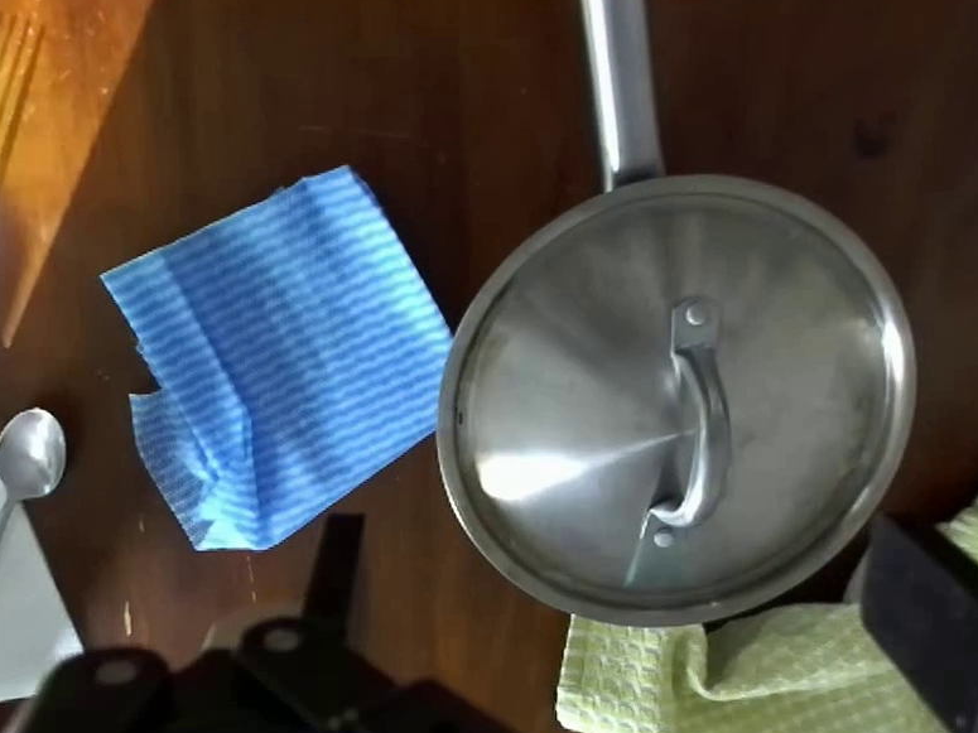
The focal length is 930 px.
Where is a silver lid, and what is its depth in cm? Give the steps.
Position in the image: (564, 401)
Endpoints: (442, 399), (911, 399)
Size in pixels = 911 - 442 = 469 px
Real size ≈ 18.9 cm
Depth = focal length * real size / size in pixels = 930 * 18.9 / 469 = 37.5 cm
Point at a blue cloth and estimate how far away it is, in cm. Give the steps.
Position in the image: (294, 363)
Endpoints: (136, 435), (431, 295)
Size in pixels = sqrt((431 - 136)^2 + (435 - 295)^2) = 327 px
Real size ≈ 16.0 cm
Depth = focal length * real size / size in pixels = 930 * 16.0 / 327 = 45.5 cm
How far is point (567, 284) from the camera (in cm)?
36.1
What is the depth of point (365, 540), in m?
0.484
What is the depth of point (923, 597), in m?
0.141
